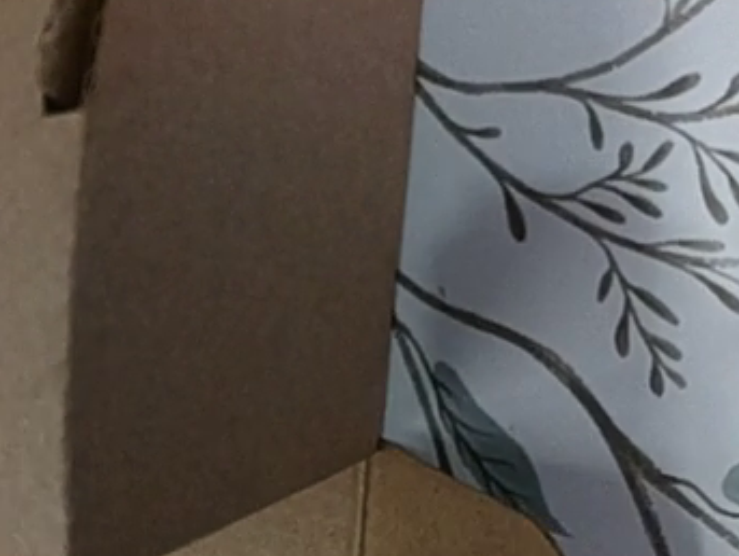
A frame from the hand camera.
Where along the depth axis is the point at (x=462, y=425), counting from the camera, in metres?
0.100 metres.
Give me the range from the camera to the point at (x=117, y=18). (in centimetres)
5.1 centimetres.
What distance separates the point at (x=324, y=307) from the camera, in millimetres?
84 millimetres.
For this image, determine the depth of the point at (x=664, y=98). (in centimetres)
9.0 centimetres.
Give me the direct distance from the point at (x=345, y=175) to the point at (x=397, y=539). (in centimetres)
5.0 centimetres.
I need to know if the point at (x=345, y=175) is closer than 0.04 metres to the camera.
No.
